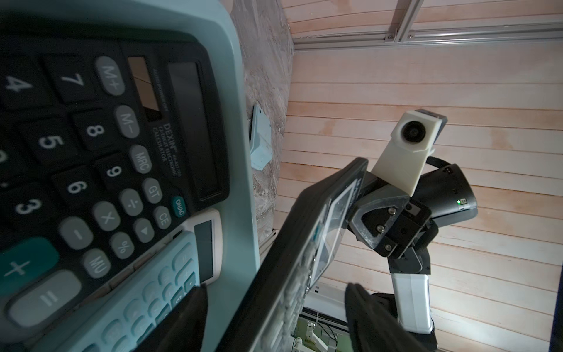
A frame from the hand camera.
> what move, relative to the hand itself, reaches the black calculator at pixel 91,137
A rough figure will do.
0.09m left, 0.06m up, 0.03m forward
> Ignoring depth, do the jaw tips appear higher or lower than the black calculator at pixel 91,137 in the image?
lower
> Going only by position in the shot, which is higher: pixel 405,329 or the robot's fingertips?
the robot's fingertips
